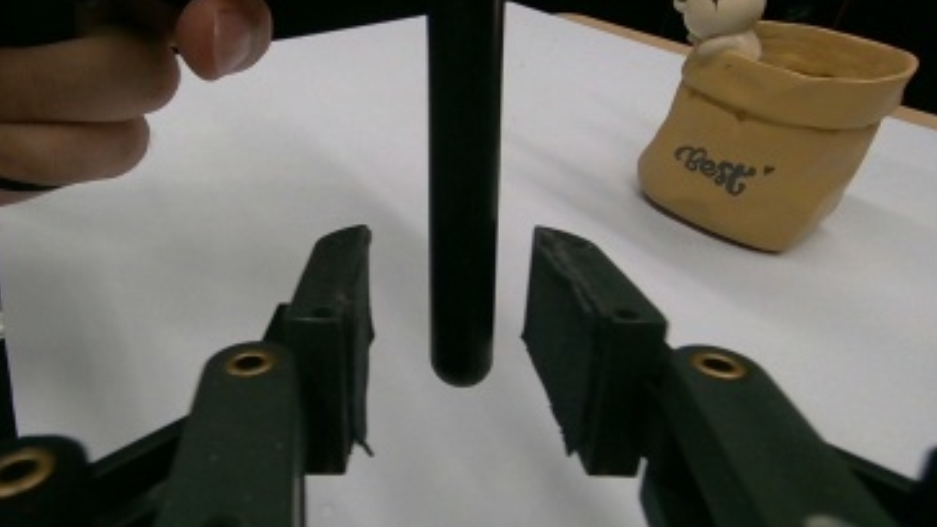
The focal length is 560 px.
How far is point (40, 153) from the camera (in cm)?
13.3
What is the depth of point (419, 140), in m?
0.326
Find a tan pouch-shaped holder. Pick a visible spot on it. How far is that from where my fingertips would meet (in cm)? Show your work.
Where the fingertips would meet: at (445, 285), depth ≈ 11.2 cm
Tan pouch-shaped holder: at (749, 161), depth ≈ 22.3 cm
Ahead = object depth − fingertip depth = 22.3 − 11.2 = 11.1 cm
Right of the fingertips ≈ 13.0 cm
Down from the fingertips ≈ -4.3 cm
Total distance = √(ahead² + right² + down²) = √(11.1² + 13.0² + (-4.3)²) = 17.6 cm
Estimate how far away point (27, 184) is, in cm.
14.4
